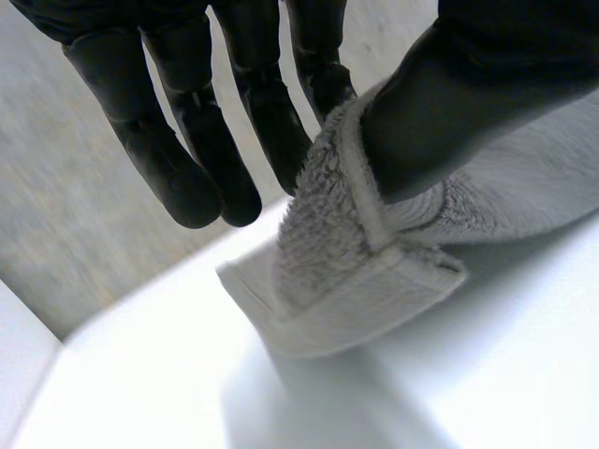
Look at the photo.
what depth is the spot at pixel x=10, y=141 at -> 486 millimeters.
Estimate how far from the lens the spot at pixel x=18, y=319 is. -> 487 millimeters.
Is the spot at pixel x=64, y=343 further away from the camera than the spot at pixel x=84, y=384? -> Yes.
